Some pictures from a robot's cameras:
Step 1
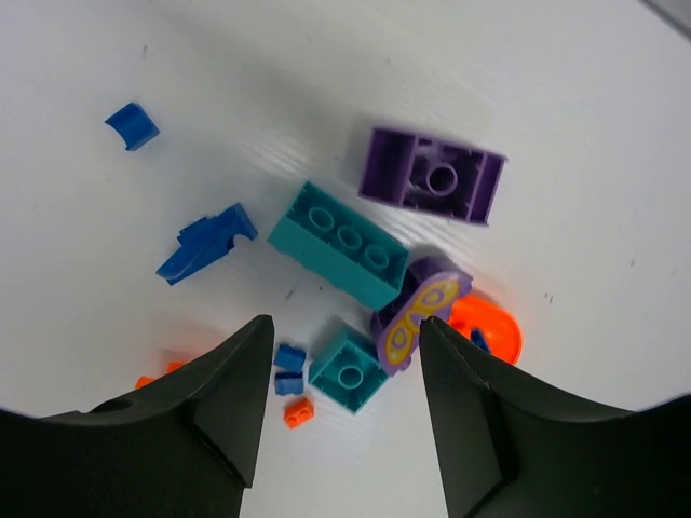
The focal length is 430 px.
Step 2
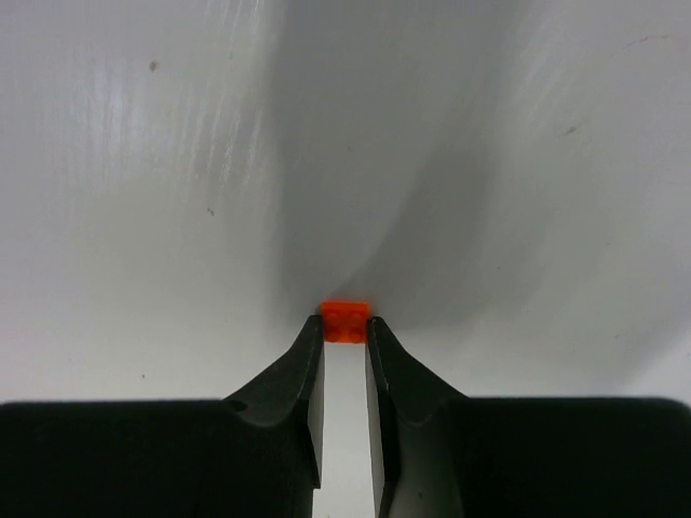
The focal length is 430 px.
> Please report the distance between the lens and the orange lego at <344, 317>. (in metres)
approx. 0.144m
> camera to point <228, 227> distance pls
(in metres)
approx. 0.131m
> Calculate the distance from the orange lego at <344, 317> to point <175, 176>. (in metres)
approx. 0.069m
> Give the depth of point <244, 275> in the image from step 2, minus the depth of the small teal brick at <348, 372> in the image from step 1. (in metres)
-0.084m
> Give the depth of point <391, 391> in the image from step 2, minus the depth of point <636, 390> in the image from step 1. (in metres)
-0.177m
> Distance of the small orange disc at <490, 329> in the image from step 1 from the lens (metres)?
approx. 0.226m
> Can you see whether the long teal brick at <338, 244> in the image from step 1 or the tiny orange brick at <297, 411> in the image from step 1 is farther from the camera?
the tiny orange brick
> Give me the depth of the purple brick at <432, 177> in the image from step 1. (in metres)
approx. 0.184m
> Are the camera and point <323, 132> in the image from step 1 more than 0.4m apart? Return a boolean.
false
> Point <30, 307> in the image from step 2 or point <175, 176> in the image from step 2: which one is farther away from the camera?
point <30, 307> in the image from step 2
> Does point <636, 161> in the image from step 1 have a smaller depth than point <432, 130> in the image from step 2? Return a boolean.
false
